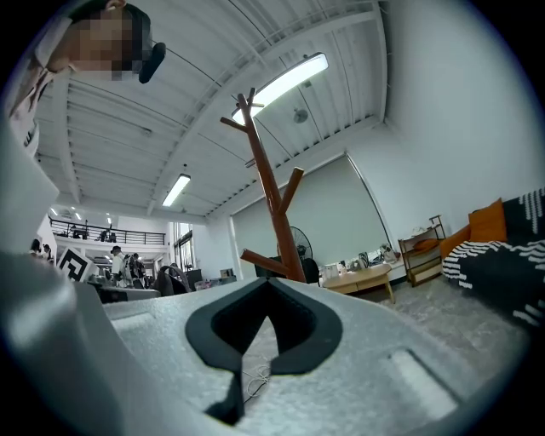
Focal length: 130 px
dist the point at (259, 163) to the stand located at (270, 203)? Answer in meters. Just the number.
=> 0.11
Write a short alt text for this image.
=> A wide-angle gripper view of a tree-like wooden rack in a large white indoor space.
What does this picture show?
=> A fisheye view past a gripper shows a brown wooden stand with short pegs in a bright room with a white ceiling, a table, a fan and seating, with people in the background.
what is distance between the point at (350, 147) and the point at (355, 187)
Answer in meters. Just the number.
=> 0.81
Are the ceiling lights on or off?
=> The ceiling lights are on.
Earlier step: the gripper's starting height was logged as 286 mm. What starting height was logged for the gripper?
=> The logged starting height was 286 mm.
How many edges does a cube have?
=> 12 edges
